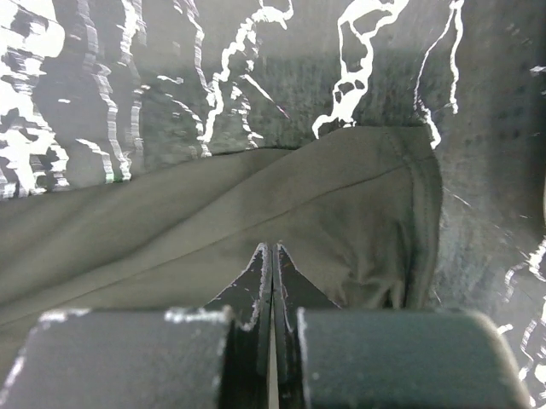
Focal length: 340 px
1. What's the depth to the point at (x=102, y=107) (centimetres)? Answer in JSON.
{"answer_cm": 20}
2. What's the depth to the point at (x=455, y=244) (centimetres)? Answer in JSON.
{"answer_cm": 17}
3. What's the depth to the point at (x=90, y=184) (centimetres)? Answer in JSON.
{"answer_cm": 21}
